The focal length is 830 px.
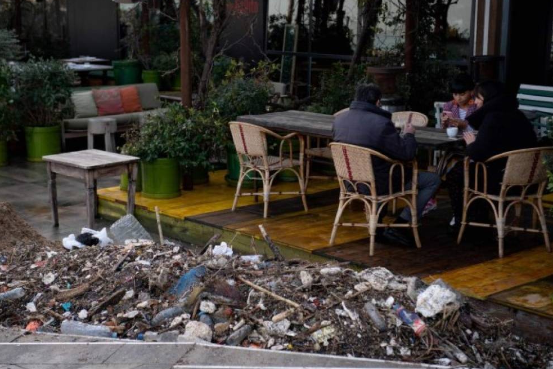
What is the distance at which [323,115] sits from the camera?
344 inches

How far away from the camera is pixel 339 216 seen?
22.1 ft

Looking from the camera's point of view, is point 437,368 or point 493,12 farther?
point 493,12

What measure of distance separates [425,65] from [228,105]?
2877mm

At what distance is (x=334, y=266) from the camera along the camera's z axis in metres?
5.52

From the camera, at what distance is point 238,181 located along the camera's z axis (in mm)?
8858

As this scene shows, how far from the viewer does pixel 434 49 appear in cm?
1081

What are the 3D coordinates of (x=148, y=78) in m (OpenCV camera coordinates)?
(-2.66, -2.21, 17.41)

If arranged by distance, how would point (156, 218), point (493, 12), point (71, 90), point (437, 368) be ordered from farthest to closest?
point (71, 90) → point (493, 12) → point (156, 218) → point (437, 368)

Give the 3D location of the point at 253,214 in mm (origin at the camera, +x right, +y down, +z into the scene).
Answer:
(-215, 291, 7984)

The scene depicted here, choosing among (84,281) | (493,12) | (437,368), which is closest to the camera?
(437,368)

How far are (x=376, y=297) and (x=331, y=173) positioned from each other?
185 inches

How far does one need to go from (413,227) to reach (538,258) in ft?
3.23

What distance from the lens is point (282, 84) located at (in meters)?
12.3

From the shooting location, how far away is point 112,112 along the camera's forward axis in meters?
13.1

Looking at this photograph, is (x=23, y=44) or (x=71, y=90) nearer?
(x=71, y=90)

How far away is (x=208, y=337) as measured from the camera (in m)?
4.86

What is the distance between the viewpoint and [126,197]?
8.78 m

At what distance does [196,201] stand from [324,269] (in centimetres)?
346

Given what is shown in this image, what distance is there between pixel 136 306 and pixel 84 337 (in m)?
0.40

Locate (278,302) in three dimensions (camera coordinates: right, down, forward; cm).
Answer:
(1, 72, 509)

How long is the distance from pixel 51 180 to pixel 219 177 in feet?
6.88

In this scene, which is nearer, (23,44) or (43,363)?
(43,363)
